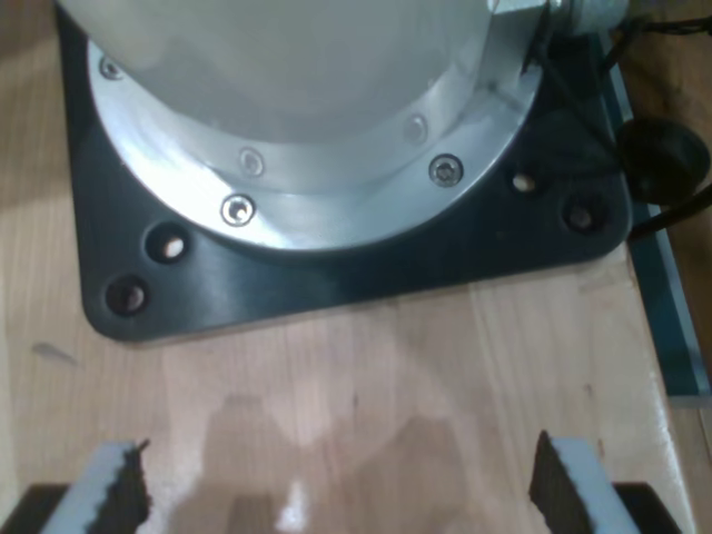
> Does the gap between the lens and the dark base plate @ (334, 278) exceed 80 millimetres? Return a boolean.
True
> From the camera, how far is the wooden table @ (367, 377) in millimetres?
178 millimetres.
> distance from camera to pixel (137, 323) in millimetres?
180 millimetres.
> Camera-to-pixel (3, 194) range in millimetres?
195 millimetres.
> What's the range from the camera to pixel (180, 289) in millimetres?
181 millimetres.
> Okay, pixel (644, 266) versus pixel (404, 374): which one's closer to the camera?
Pixel (404, 374).
> Guess how far pixel (27, 384) is from the lens. I need it in millimetres.
184 millimetres.
> Does pixel (132, 505) sit beyond the 70 millimetres mark from the camera? Return a boolean.
True
